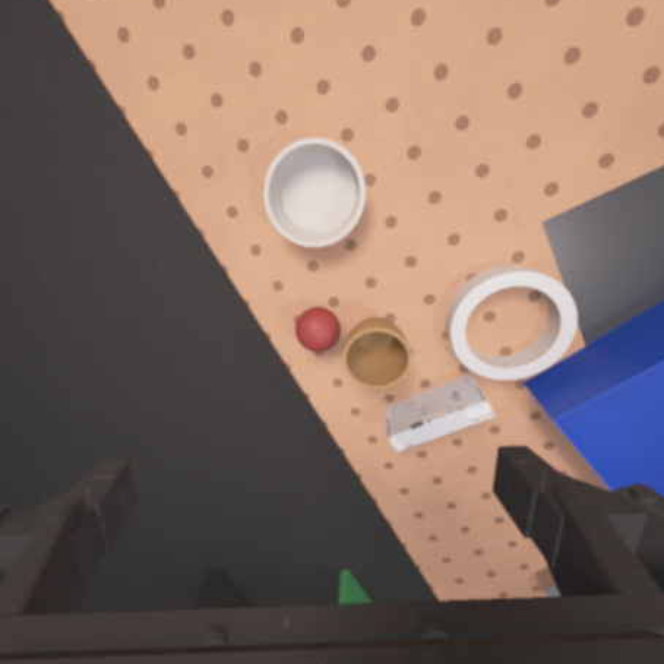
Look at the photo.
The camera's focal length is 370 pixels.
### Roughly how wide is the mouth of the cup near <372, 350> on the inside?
5.1 centimetres

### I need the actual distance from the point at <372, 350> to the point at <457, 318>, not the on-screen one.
8.3 centimetres

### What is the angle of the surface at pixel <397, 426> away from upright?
1°

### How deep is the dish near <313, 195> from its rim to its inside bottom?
3.0 centimetres

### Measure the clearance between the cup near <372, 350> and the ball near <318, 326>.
0.8 centimetres

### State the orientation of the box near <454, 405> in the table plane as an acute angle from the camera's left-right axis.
30°

